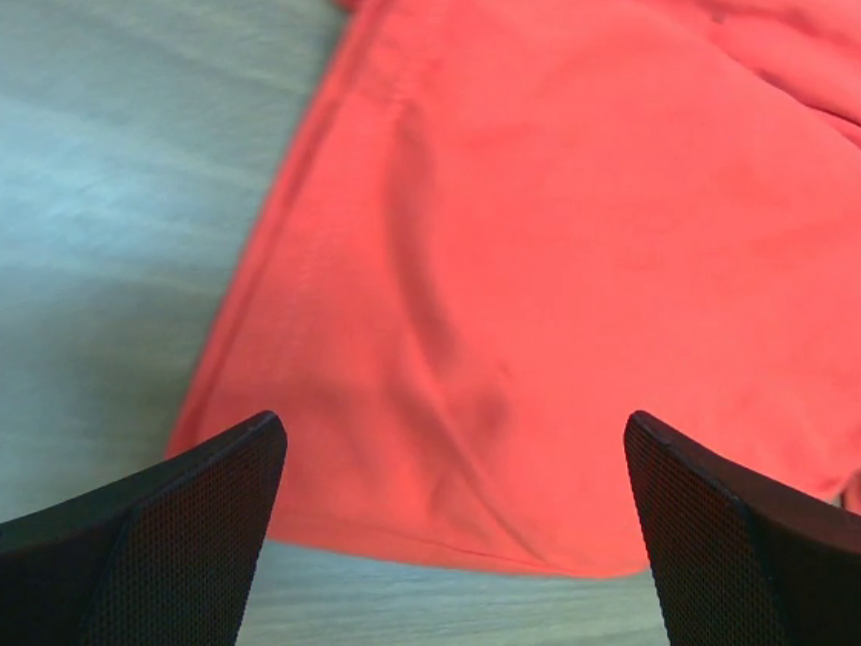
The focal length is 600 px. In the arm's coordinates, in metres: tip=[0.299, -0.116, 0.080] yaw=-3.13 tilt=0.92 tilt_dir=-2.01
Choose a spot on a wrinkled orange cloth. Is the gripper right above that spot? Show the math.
Wrinkled orange cloth: pixel (572, 202)
Where the gripper would land: (364, 395)
Offset right in the picture ~ 0.090 m
Offset up in the picture ~ 0.072 m
Picture right, in the arm's axes = (cos(yaw), sin(yaw)) = (cos(-3.13), sin(-3.13)) = (-1.000, -0.012)
Picture up, in the arm's axes = (-sin(yaw), cos(yaw)) = (0.012, -1.000)
Move = offset right * picture right + offset up * picture up = 0.090 * (-1.000, -0.012) + 0.072 * (0.012, -1.000) = (-0.089, -0.073) m
New position = tip + move = (0.299, -0.116) + (-0.089, -0.073) = (0.210, -0.189) m
Length of the move = sqrt((-0.089)**2 + (-0.073)**2) = 0.115 m
Lined up (within 0.02 m)? 0.115 >= 0.02, so no
